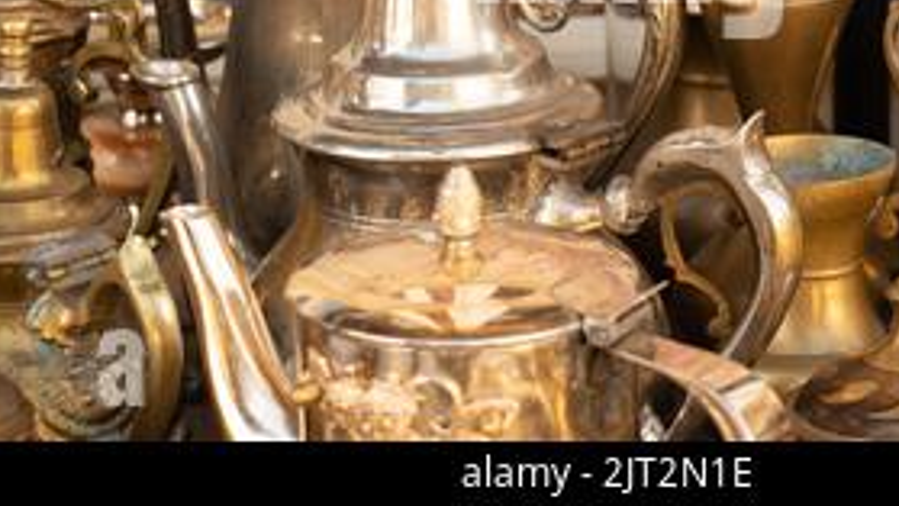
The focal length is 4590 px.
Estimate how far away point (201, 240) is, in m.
1.814
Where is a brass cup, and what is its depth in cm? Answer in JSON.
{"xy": [787, 40], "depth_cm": 208.2}
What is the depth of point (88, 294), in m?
1.884
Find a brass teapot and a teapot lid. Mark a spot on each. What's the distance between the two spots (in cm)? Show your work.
Brass teapot: pixel (462, 333), depth ~ 174.6 cm
Teapot lid: pixel (468, 278), depth ~ 176.8 cm
Difference across the image ~ 2.0 cm
Depth difference = 176.8 - 174.6 = 2.2 cm
Distance = sqrt(difference across the image**2 + depth difference**2) = sqrt(2.0**2 + 2.2**2) = 3.0 cm
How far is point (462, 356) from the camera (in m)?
1.746
